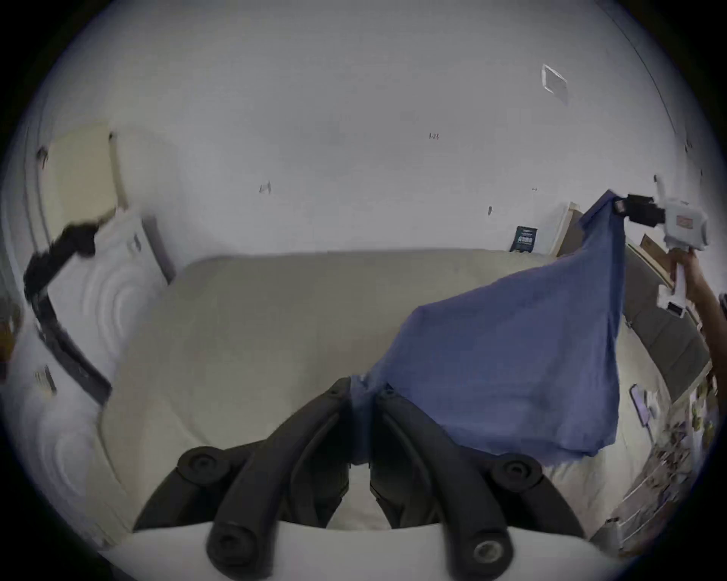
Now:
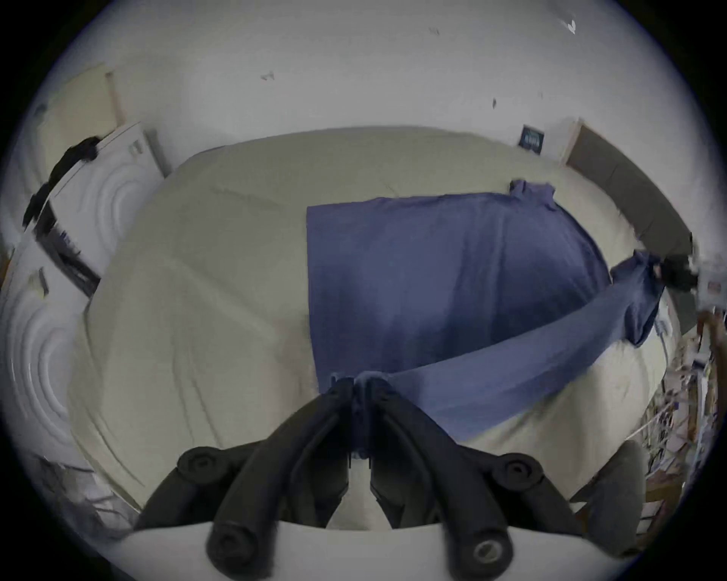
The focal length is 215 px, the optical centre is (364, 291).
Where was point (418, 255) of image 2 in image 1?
hidden
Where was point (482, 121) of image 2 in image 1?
[477, 234]
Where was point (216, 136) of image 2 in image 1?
[216, 244]
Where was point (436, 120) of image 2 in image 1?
[432, 240]
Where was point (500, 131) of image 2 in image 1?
[494, 238]
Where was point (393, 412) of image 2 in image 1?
on the gripper
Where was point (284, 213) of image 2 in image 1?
[289, 409]
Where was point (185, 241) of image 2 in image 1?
[197, 410]
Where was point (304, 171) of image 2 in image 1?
[303, 344]
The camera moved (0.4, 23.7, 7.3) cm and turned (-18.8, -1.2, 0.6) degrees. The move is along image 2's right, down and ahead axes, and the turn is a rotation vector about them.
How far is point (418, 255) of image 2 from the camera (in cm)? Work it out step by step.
Same point in image 1: hidden, so can't triangulate
Depth by eye ≈ 28.8 cm
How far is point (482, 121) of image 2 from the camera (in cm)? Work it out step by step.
Same point in image 1: (477, 234)
Lens distortion: too large to triangulate
Depth by eye ≈ 69.1 cm
